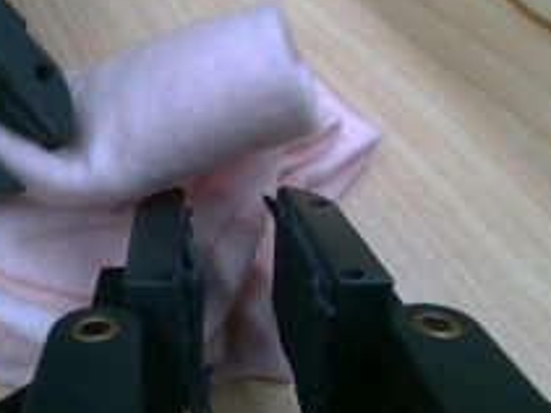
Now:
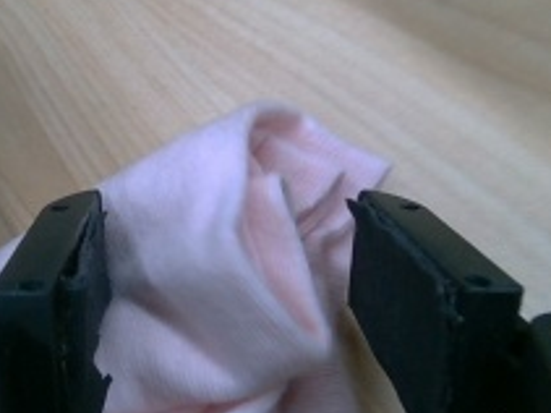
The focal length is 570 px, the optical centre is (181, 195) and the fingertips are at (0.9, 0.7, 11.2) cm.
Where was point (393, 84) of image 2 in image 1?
[369, 66]
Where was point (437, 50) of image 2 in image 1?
[411, 44]
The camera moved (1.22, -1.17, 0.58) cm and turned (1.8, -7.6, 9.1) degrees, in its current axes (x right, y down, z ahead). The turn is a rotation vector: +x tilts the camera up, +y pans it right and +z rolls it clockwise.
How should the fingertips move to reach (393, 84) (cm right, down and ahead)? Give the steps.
Match in image 1: (369, 66)
Lens distortion: small
With the camera's turn undone = (369, 66) rotated by (-1.8, 7.6, -9.1) degrees = (432, 43)
Shift in y = 43 - 84 = -41 px
Pixels from centre = 43 - 195 = -152 px
Depth = (focal length · move down - pixels from centre · move ahead) / shift = (570 · (-1.17) - (-152) · 0.58) / (-41) = (-666.9 - (-88.16)) / (-41) = -578.74 / (-41) = 14.1 cm
Right of the camera = (x - centre x) · depth / focal length = (393 - 181) · 14.1 / 570 = 5.2 cm
Down from the camera = (y - centre y) · depth / focal length = (84 - 195) · 14.1 / 570 = -2.7 cm
From the fingertips = (right, down, depth) - fingertips = (5.2, -2.7, 14.1) - (0.9, 0.7, 11.2) = (4.3, -3.4, 2.9) cm
Between the fingers? no
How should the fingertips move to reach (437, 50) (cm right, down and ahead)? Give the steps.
Match in image 1: (411, 44)
Lens distortion: small
With the camera's turn undone = (411, 44) rotated by (-1.8, 7.6, -9.1) degrees = (474, 12)
Shift in y = 12 - 50 = -38 px
Pixels from centre = 12 - 195 = -183 px
Depth = (focal length · move down - pixels from centre · move ahead) / shift = (570 · (-1.17) - (-183) · 0.58) / (-38) = (-666.9 - (-106.14)) / (-38) = -560.76 / (-38) = 14.8 cm
Right of the camera = (x - centre x) · depth / focal length = (437 - 181) · 14.8 / 570 = 6.6 cm
Down from the camera = (y - centre y) · depth / focal length = (50 - 195) · 14.8 / 570 = -3.8 cm
From the fingertips = (right, down, depth) - fingertips = (6.6, -3.8, 14.8) - (0.9, 0.7, 11.2) = (5.7, -4.5, 3.6) cm
Between the fingers? no
